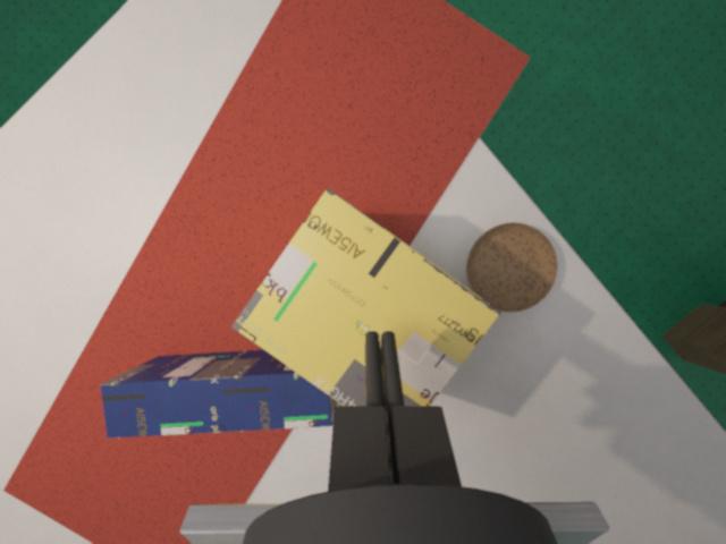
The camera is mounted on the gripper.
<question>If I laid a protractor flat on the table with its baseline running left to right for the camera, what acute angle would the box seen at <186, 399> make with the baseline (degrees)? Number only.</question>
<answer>4</answer>
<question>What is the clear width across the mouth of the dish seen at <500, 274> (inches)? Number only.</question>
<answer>3.0</answer>
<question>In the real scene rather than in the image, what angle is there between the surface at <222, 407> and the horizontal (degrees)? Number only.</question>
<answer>0</answer>
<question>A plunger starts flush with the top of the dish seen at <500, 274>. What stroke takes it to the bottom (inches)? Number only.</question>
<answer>0.4</answer>
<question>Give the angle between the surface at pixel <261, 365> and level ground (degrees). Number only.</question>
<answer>90</answer>
